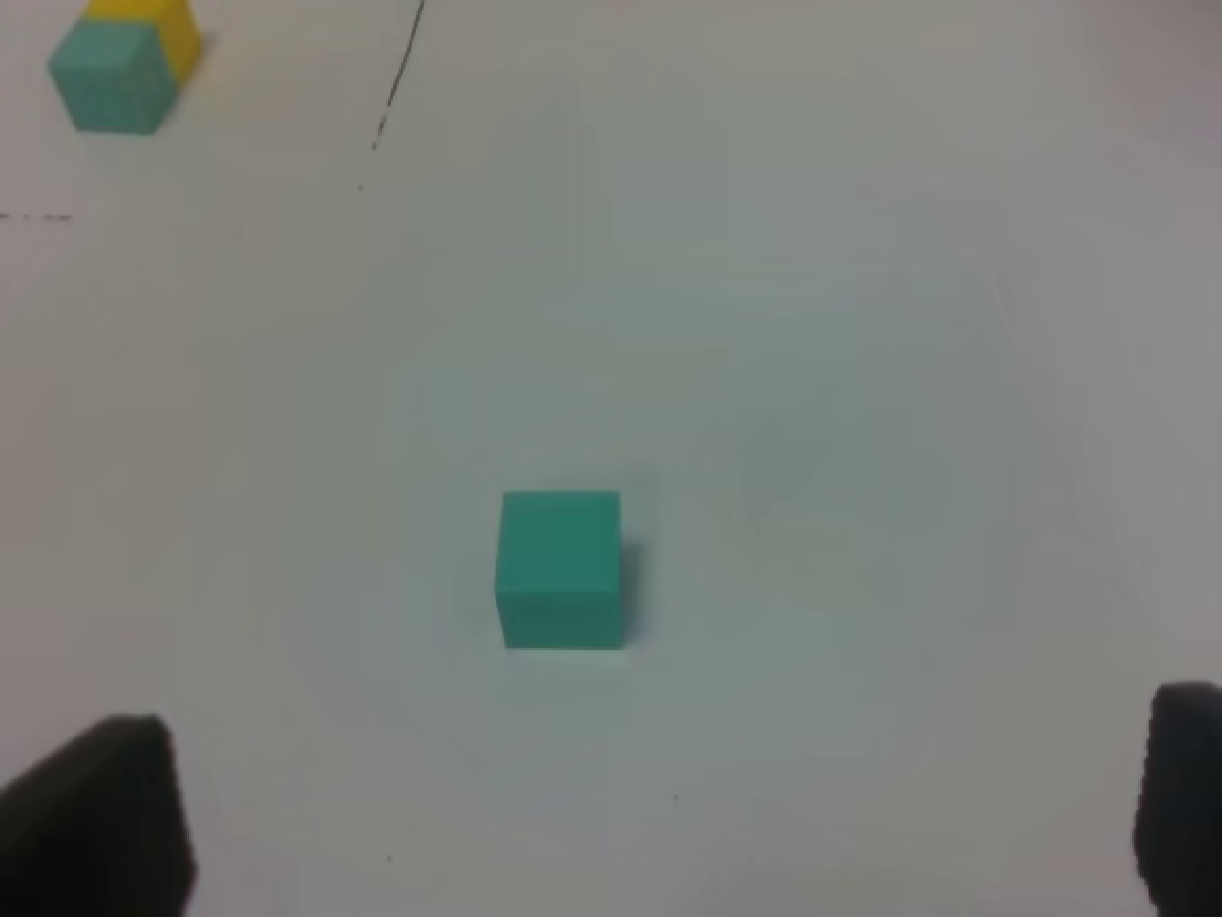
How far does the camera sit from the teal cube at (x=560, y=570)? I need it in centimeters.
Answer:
37.7 centimeters
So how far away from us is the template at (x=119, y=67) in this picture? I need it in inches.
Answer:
21.2 inches
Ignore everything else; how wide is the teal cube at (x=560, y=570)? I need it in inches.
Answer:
1.6 inches
